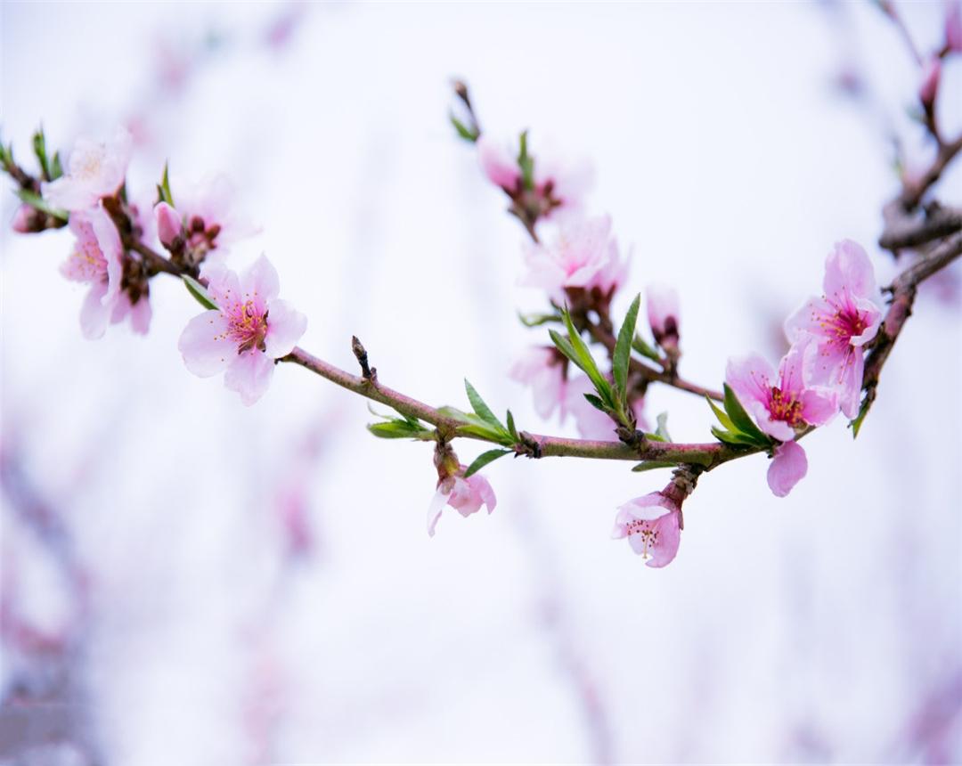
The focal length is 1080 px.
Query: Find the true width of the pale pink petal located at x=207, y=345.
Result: 0.6 in
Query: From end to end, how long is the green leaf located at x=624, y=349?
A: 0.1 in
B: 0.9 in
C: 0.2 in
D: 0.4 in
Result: B
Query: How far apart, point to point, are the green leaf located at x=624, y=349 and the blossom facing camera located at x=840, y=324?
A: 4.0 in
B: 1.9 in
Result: B
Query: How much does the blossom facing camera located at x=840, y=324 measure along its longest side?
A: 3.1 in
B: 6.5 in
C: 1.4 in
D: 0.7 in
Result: C
